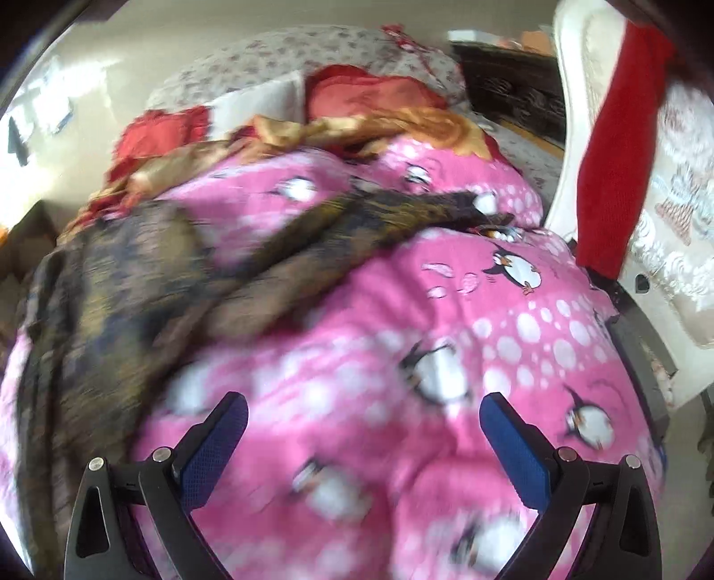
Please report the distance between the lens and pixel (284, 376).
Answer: 17.8 cm.
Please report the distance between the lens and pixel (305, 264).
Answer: 18.2 cm.
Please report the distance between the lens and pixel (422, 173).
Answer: 35.0 cm.
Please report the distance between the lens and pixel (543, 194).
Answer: 37.9 cm.
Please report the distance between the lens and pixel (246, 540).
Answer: 11.3 cm.
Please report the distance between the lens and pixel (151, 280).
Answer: 20.2 cm.
